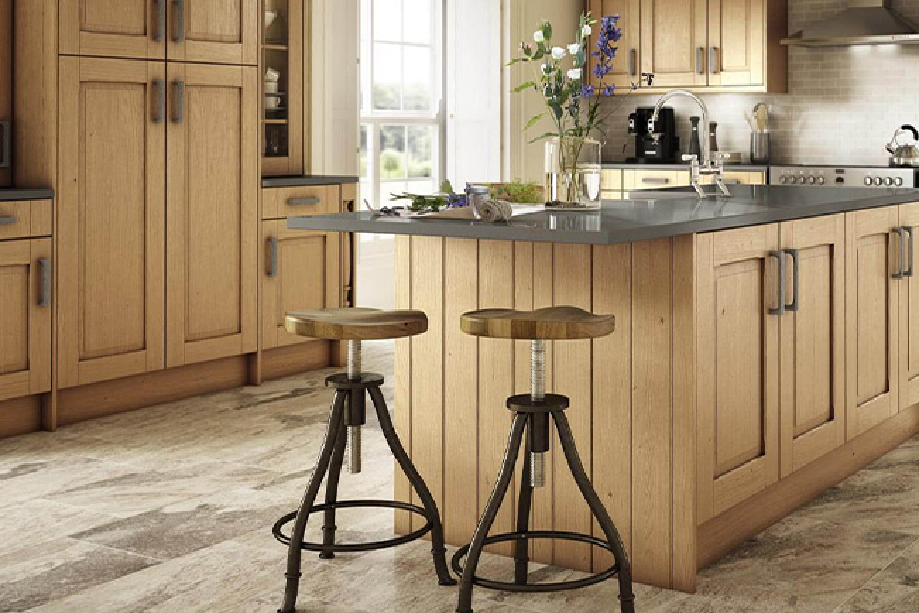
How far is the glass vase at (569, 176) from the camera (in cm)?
385.7
